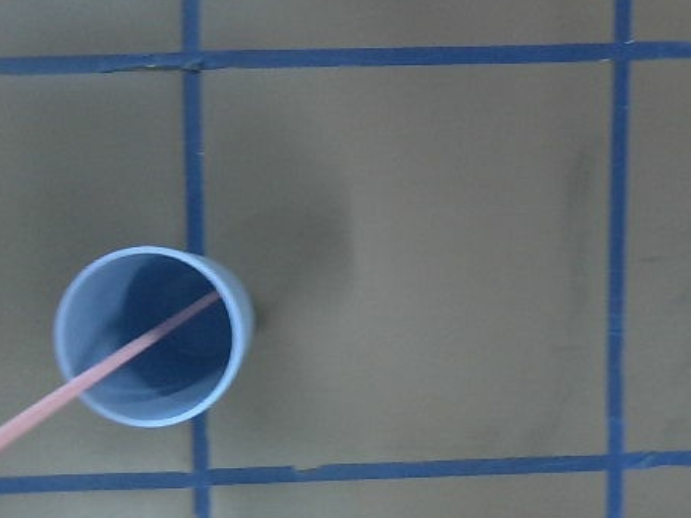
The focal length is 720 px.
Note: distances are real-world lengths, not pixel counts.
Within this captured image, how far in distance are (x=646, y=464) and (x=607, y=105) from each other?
0.212 metres

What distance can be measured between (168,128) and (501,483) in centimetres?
28.1

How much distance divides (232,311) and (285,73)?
15.7 centimetres

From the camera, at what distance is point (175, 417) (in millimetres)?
319

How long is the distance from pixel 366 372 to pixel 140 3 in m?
0.241

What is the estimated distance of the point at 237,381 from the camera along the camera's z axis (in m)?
0.420

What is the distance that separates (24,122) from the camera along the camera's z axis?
0.420 m

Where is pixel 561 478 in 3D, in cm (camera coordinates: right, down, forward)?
(12.8, 13.0, 41.3)

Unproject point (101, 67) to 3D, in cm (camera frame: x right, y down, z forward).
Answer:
(-13.5, -10.6, 41.7)

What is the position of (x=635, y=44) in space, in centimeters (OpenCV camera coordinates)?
(16.4, -12.2, 40.3)

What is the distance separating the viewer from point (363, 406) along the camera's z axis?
417 millimetres

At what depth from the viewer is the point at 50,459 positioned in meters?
0.427

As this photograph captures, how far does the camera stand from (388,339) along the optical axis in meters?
0.415

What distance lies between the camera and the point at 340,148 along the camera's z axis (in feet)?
1.354

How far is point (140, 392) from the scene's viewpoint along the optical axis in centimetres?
35.4

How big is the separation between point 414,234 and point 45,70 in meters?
0.224

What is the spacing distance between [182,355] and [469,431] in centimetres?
17.2

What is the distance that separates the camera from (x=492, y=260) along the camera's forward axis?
41.1 centimetres
